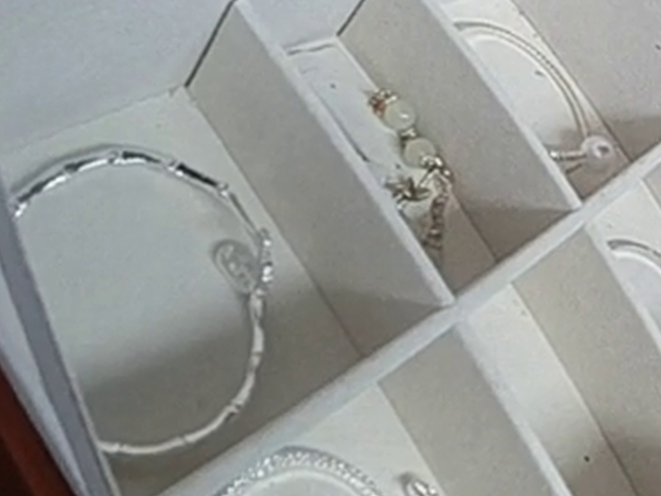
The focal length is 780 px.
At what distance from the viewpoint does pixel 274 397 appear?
6.28 inches

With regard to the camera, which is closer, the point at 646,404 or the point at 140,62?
the point at 140,62

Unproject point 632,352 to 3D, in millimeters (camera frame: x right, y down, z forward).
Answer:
(77, 26, 186)

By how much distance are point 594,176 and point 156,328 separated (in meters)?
0.150

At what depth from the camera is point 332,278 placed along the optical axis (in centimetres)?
17.0

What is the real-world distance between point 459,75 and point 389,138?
25 mm

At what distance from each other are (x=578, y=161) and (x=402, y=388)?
0.111 m

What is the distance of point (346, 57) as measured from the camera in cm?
21.0

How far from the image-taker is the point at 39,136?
15.9 centimetres

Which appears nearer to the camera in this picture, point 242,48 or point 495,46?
point 242,48

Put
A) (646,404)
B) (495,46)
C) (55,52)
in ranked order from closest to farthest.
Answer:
(55,52), (646,404), (495,46)

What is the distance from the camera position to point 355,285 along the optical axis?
0.166m

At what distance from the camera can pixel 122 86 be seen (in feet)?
0.541

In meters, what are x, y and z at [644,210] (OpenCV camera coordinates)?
(0.104, -0.013, 0.243)

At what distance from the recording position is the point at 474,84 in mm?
190

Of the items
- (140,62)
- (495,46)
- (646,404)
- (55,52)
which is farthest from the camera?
(495,46)

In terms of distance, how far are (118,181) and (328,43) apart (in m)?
0.076

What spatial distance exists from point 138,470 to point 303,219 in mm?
64

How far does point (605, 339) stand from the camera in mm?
190

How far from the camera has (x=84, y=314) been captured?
0.491ft

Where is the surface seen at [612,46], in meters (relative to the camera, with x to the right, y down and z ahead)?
(0.094, -0.066, 0.240)

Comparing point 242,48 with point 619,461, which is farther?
point 619,461
